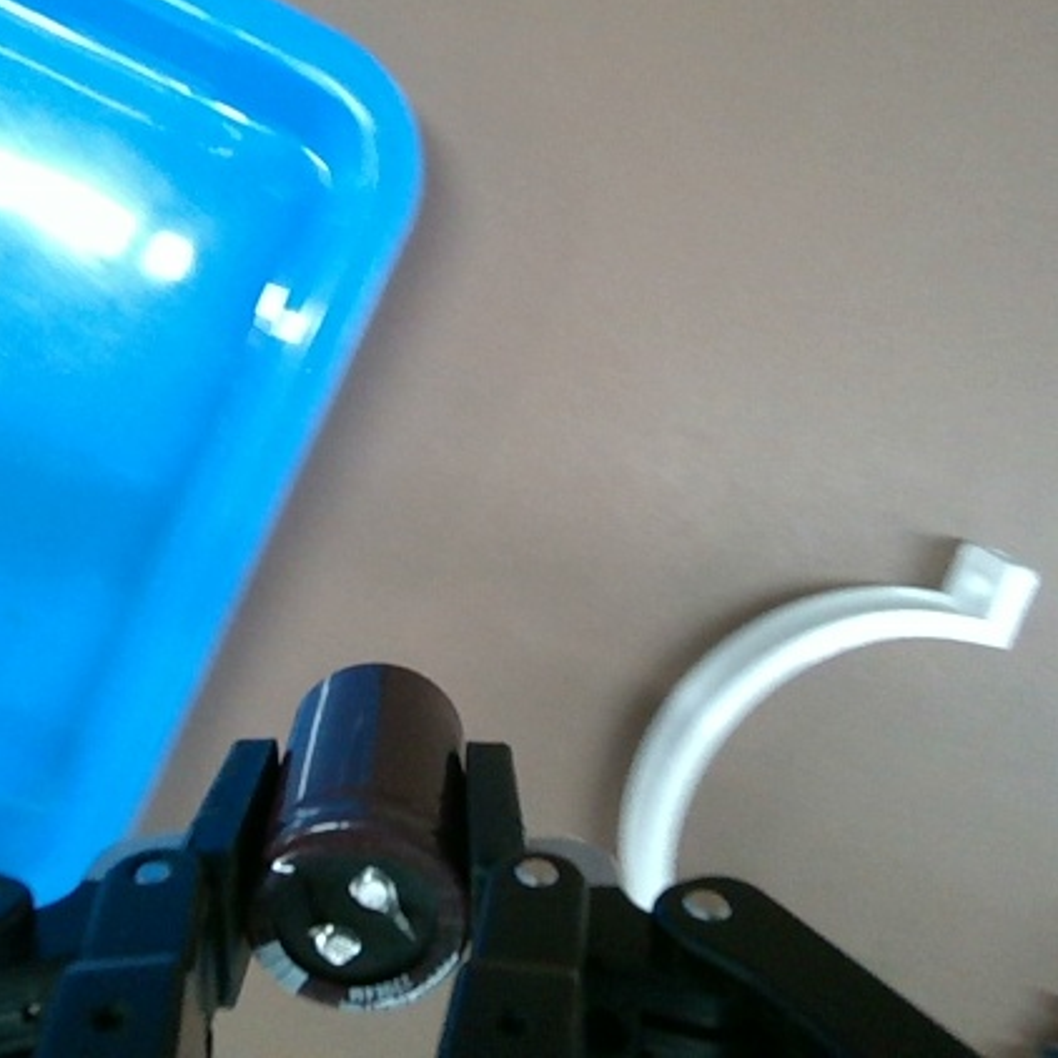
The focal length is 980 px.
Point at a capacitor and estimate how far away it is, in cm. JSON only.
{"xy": [357, 921], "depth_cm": 12.9}
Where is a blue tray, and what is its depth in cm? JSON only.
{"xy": [16, 216], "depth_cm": 27.3}
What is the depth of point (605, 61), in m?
0.282
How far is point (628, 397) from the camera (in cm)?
29.3
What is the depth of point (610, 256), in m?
0.288
